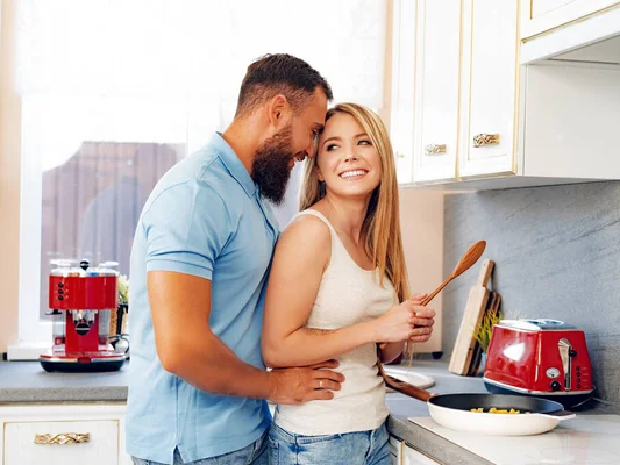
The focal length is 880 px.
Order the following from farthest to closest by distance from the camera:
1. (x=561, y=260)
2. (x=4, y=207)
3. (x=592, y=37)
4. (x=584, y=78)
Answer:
(x=4, y=207), (x=561, y=260), (x=584, y=78), (x=592, y=37)

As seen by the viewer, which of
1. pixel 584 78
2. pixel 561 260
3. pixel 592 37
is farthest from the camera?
pixel 561 260

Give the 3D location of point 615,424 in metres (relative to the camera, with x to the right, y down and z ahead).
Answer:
(0.71, 0.45, 2.05)

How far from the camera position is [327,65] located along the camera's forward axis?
10.1ft

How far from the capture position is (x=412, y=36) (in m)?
2.75

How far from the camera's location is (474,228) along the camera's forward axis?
3038 millimetres

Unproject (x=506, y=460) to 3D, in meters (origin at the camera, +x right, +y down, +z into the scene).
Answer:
(0.37, 0.43, 1.65)

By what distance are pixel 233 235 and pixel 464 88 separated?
3.08 feet

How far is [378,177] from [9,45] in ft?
5.25

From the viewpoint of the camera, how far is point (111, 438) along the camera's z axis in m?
2.42

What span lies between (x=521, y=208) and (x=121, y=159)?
1.40 metres

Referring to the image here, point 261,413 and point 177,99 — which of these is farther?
point 177,99

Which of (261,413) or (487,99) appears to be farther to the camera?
(487,99)

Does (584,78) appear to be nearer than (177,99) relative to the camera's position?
Yes

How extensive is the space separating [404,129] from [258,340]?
117cm

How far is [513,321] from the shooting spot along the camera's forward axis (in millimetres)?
2340

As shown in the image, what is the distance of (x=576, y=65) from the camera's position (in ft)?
6.66

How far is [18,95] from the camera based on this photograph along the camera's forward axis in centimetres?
299

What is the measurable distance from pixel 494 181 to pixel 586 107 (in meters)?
0.38

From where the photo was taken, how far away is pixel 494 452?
171 cm

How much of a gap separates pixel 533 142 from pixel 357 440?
0.79 meters

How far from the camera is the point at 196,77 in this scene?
3.00 m

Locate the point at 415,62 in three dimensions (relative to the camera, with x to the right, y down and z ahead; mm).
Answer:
(325, -523, 2709)
